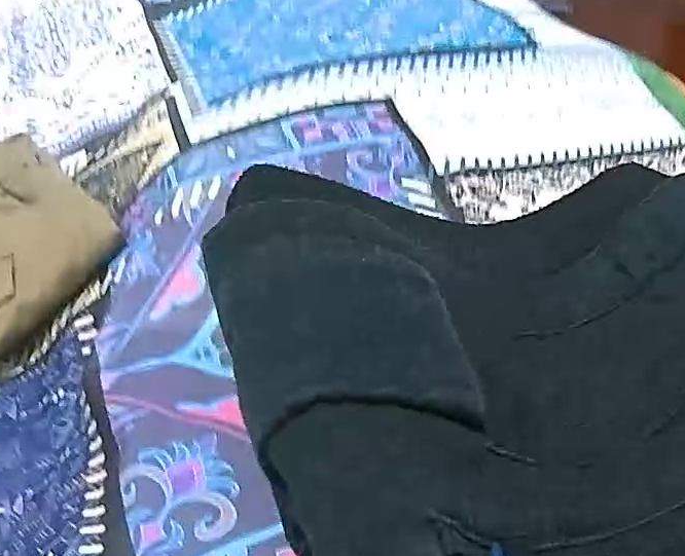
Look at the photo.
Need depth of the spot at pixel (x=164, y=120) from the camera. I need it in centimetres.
40.5 cm
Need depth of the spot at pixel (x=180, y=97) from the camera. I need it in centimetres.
43.7 cm
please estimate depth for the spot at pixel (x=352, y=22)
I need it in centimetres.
46.9 cm
